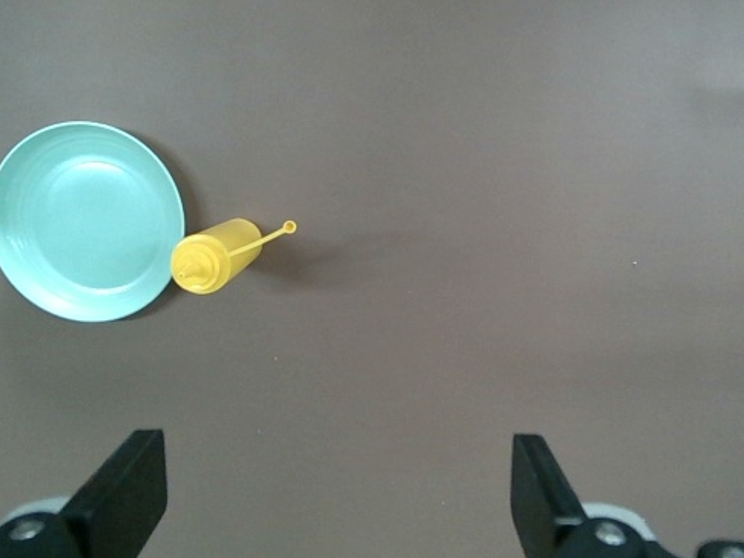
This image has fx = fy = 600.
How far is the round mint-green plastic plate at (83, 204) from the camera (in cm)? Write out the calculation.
Real size ≈ 19.7 cm
Edges: (54, 313), (114, 127)
Size in the image = sqrt((114 - 54)^2 + (313 - 127)^2) = 195 px
Depth = focal length * real size / size in the image = 600 * 19.7 / 195 = 60.6 cm
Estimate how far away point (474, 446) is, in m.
0.62
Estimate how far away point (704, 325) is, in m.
0.60
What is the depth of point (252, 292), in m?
0.61
